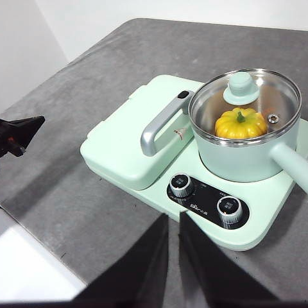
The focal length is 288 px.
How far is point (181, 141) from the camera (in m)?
0.50
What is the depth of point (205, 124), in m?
0.45
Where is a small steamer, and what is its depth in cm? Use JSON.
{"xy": [245, 160], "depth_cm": 39.4}
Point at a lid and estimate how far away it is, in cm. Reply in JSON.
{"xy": [245, 97], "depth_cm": 39.4}
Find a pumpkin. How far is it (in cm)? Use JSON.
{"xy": [241, 125], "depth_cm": 43.9}
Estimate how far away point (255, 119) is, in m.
0.44
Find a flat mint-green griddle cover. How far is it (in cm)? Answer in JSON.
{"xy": [128, 137], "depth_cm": 51.3}
